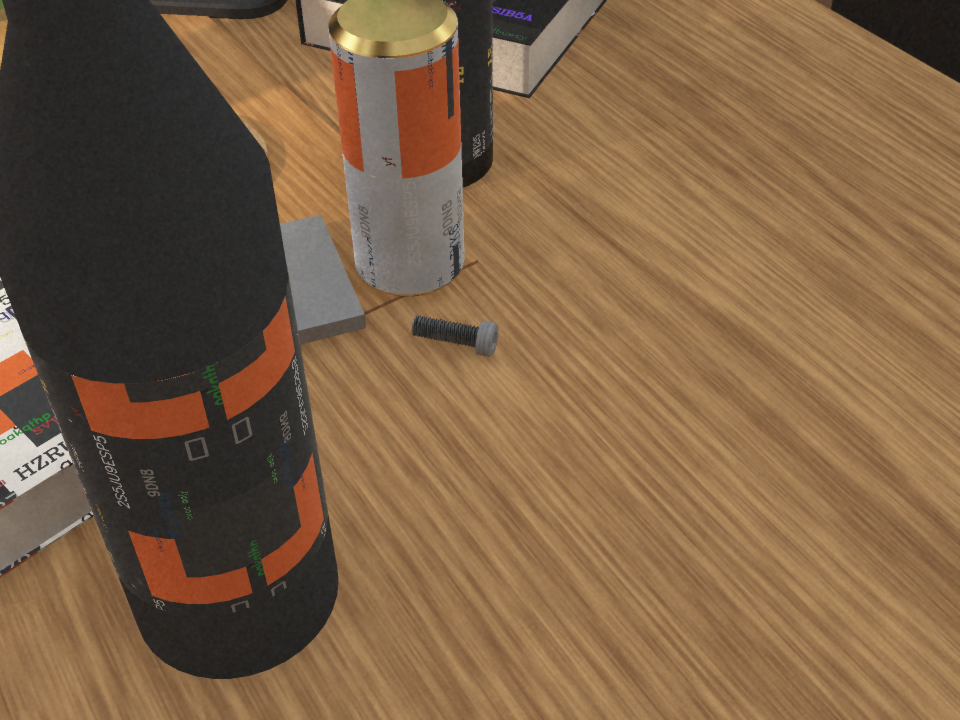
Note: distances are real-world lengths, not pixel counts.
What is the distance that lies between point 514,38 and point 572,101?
50 millimetres

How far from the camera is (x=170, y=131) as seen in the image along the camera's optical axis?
0.921 ft

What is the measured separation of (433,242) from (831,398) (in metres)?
0.19

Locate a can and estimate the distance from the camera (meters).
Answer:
(401,140), 0.490 meters

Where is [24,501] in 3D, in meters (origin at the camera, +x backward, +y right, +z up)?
(-0.437, -0.170, -0.053)

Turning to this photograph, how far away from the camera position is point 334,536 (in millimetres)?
459

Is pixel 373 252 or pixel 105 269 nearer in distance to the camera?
pixel 105 269

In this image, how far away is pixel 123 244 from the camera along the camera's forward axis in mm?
283

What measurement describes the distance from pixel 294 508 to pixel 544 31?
0.39m

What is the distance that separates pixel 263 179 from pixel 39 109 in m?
0.06

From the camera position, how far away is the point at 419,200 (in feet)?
1.68

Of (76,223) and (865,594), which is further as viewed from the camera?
(865,594)

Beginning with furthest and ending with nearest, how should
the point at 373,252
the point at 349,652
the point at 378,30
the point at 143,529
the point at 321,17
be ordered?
1. the point at 321,17
2. the point at 373,252
3. the point at 378,30
4. the point at 349,652
5. the point at 143,529

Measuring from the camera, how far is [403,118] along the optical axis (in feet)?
1.58

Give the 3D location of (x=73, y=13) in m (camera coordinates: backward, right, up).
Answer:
(-0.260, -0.090, 0.077)

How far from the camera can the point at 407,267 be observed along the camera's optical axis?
53.8 centimetres

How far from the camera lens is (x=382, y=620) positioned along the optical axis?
432 mm

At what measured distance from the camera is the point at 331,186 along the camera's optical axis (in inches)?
24.40
